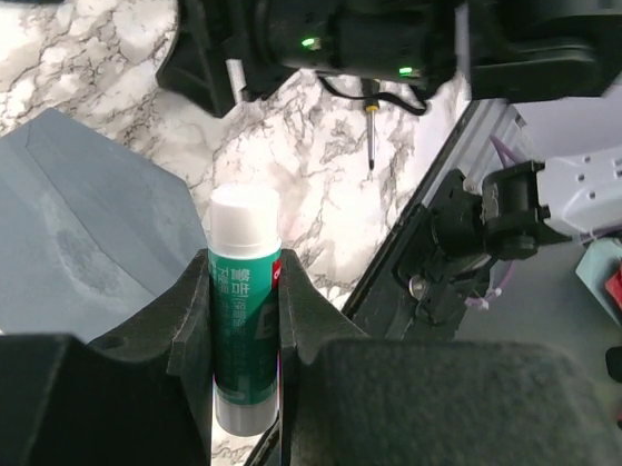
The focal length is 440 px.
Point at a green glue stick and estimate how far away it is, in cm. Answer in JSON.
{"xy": [244, 299], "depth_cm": 10.7}
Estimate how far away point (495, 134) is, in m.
0.671
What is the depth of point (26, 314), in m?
0.299
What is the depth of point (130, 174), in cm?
34.7
